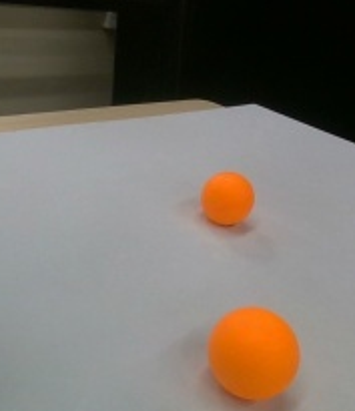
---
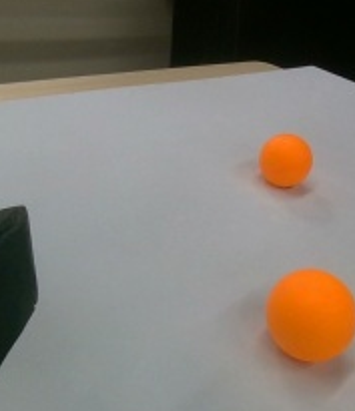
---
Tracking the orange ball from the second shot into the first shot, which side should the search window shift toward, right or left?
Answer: left
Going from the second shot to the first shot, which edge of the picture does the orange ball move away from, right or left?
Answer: right
